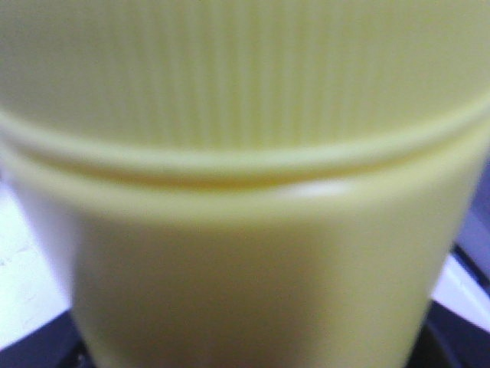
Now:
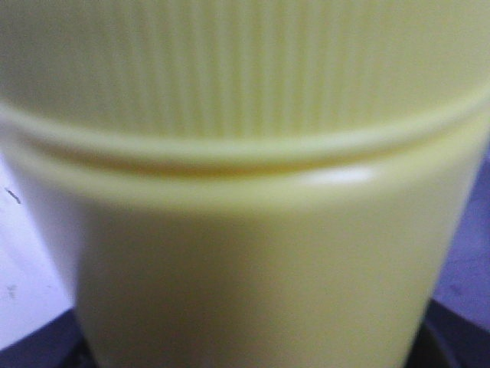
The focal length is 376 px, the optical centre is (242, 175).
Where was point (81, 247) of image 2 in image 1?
moved
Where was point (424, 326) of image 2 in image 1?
on the gripper
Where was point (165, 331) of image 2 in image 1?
on the gripper
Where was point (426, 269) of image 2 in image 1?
moved
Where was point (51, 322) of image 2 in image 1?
on the gripper
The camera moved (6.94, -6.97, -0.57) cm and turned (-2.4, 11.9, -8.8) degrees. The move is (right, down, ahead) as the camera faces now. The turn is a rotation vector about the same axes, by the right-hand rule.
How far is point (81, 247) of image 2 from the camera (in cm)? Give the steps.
Match in image 1: it moved, so can't triangulate
Depth by eye ≈ 4.7 cm
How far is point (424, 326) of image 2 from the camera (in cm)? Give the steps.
Match in image 1: it moves with the camera, so can't triangulate
Depth by eye ≈ 4.5 cm
